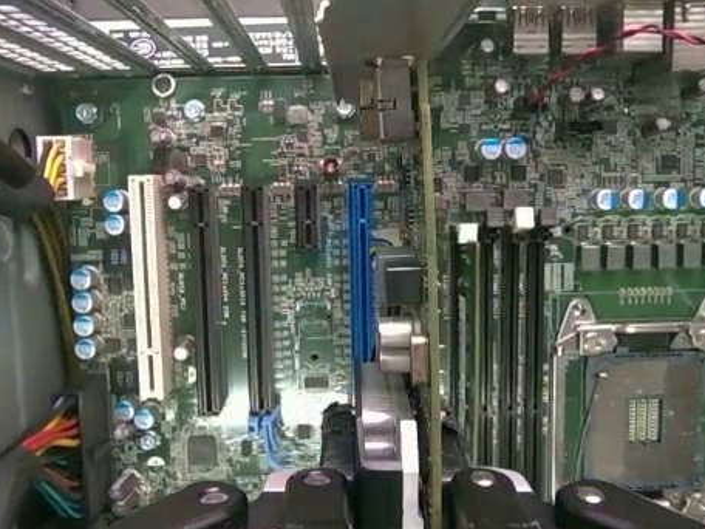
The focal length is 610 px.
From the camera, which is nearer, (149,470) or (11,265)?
(11,265)

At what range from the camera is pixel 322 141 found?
0.237 metres

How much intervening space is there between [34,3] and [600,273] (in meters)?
0.214

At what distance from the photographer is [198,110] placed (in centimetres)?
23.3

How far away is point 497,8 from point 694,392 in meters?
0.174

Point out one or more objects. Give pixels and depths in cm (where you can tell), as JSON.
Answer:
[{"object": "green motherboard", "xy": [249, 327], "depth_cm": 24.3}, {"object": "processor socket", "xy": [643, 421], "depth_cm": 25.3}, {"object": "gpu", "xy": [429, 327]}]

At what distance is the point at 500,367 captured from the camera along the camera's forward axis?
0.248 meters

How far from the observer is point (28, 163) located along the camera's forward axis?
0.207 m

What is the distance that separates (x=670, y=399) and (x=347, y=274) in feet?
0.468

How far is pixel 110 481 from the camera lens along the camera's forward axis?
24.2 cm

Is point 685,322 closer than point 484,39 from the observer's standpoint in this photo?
No

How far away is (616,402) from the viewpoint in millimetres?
250

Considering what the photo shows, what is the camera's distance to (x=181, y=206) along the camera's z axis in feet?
0.749

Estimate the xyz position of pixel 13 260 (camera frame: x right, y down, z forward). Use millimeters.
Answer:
(-120, -1, 215)

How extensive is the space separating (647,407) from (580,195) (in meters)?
0.093

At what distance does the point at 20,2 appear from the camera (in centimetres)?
13.7

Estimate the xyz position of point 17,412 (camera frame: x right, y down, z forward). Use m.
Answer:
(-0.118, 0.052, 0.216)
